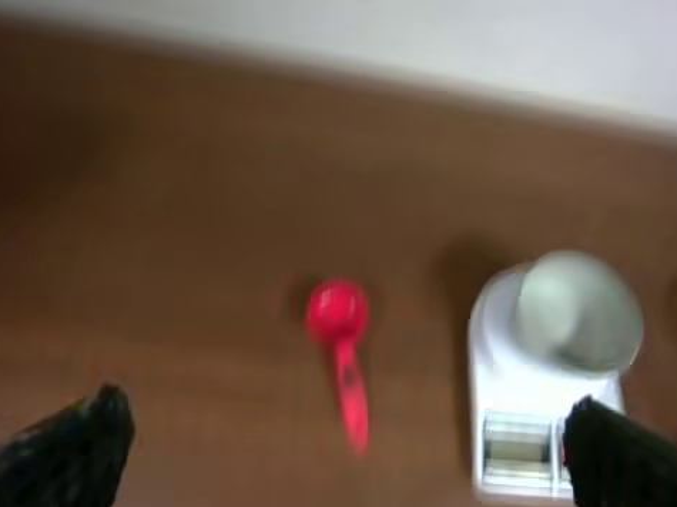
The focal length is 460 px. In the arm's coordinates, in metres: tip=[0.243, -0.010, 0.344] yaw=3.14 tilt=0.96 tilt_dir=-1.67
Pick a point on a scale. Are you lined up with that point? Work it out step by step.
Scale: pixel (525, 386)
Spot straight below the gripper: (298, 487)
Error right in the picture ≈ 0.209 m
Error up in the picture ≈ 0.088 m
Picture right, in the arm's axes = (cos(yaw), sin(yaw)) = (cos(3.14), sin(3.14)) = (-1.000, 0.002)
Picture up, in the arm's axes = (-sin(yaw), cos(yaw)) = (-0.002, -1.000)
Move = error right * picture right + error up * picture up = 0.209 * (-1.000, 0.002) + 0.088 * (-0.002, -1.000) = (-0.209, -0.088) m
New position = tip + move = (0.243, -0.010) + (-0.209, -0.088) = (0.034, -0.098) m
Distance to move = sqrt((-0.209)^2 + (-0.088)^2) = 0.227 m
Lined up (within 0.02 m)? 0.227 >= 0.02, so no
